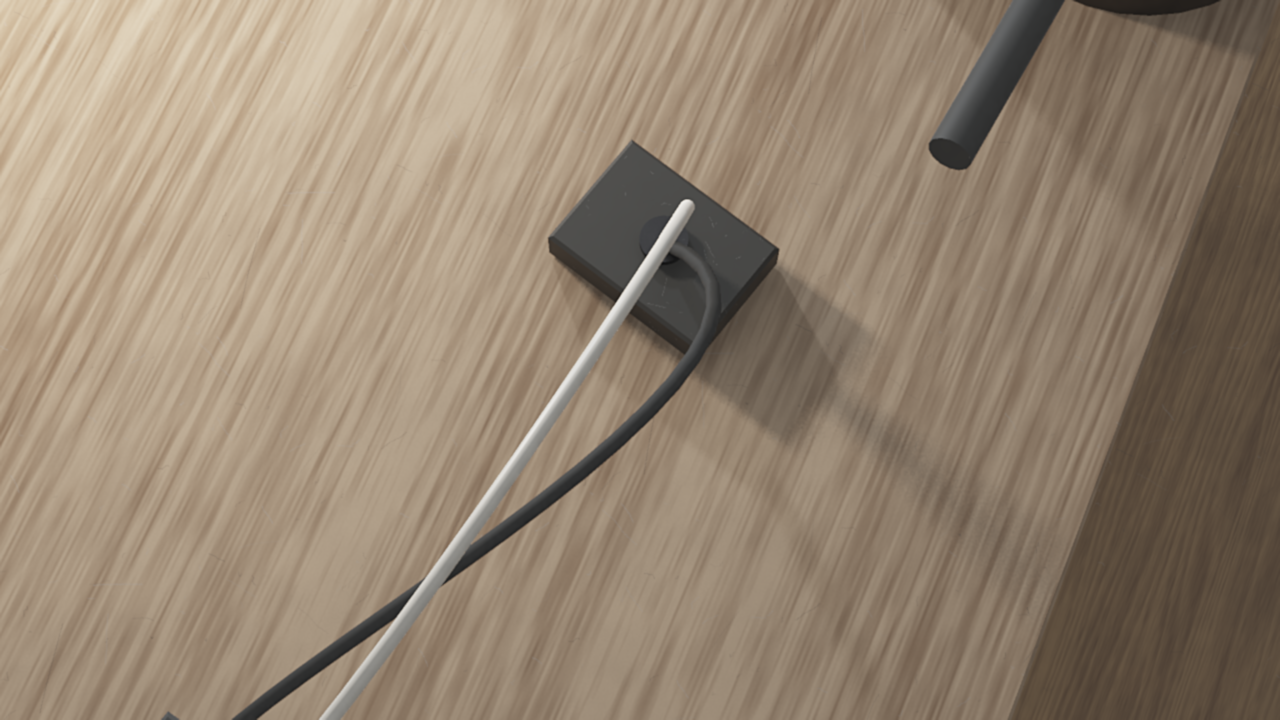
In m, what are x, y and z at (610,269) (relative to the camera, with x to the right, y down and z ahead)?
(-0.015, -0.046, 1.151)

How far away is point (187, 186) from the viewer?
1.192 m

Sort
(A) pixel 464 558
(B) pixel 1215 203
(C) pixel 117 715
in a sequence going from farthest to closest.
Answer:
(B) pixel 1215 203 → (C) pixel 117 715 → (A) pixel 464 558

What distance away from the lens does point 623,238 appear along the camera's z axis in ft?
3.793

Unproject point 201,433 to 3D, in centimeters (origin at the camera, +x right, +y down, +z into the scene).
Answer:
(-22.3, 3.7, 115.4)

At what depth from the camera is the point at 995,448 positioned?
45.41 inches

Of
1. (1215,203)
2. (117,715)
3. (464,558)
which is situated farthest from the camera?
(1215,203)

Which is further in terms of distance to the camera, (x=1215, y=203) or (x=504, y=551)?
(x=1215, y=203)

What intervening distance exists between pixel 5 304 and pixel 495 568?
290 mm

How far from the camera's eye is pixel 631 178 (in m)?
1.166

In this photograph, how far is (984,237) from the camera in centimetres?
118.6

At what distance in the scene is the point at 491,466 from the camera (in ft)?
3.771

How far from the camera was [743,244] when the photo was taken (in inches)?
45.50

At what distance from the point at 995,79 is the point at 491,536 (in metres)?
0.324

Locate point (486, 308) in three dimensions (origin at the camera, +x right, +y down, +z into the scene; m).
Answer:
(-0.079, -0.027, 1.173)

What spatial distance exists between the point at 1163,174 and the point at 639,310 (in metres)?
0.289

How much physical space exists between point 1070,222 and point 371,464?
384 mm

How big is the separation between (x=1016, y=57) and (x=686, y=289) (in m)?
0.203

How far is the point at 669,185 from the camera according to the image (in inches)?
45.85

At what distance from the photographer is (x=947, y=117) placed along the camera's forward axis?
1.056 metres

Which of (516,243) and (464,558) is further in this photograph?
(516,243)

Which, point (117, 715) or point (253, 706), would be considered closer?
point (253, 706)

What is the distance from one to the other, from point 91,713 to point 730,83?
46.1 cm
